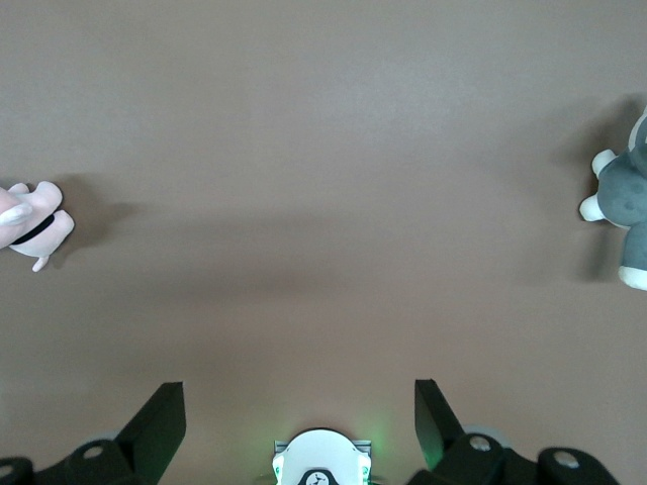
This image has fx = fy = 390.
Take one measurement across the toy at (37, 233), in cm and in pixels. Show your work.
Actual size ~ 14.1 cm
Edge pixels: (37, 187), (37, 271)
Apparent size = 271 - 187 = 84 px
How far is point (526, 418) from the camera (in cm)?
71.9
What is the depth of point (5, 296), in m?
0.688
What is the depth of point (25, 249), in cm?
60.1
